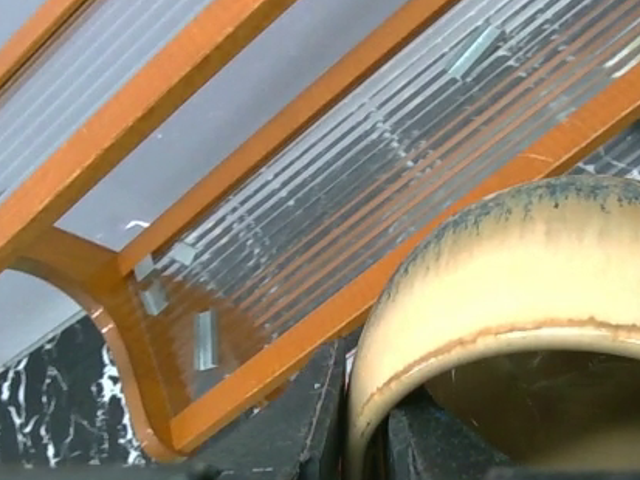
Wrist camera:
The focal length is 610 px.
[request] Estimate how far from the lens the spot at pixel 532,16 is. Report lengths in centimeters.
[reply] 30.9
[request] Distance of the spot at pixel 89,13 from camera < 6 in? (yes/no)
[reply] No.
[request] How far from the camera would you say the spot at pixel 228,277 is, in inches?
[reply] 14.1
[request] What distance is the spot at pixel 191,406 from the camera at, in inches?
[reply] 13.1
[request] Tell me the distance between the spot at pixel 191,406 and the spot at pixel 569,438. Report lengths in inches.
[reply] 9.2
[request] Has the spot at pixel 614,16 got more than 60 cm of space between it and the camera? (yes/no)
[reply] No.
